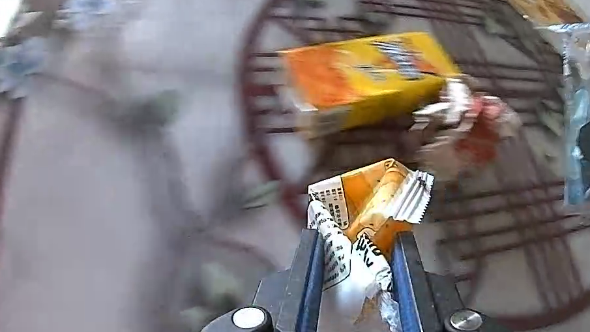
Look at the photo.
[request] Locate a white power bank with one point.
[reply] The camera can't see the white power bank from here.
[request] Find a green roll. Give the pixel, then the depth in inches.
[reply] I don't see the green roll anywhere in the frame.
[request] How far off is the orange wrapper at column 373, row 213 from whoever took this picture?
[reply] The range from the camera to the orange wrapper at column 373, row 213 is 4.9 in.
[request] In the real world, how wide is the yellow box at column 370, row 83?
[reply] A grasp on the yellow box at column 370, row 83 requires a jaw opening of about 2.6 in.
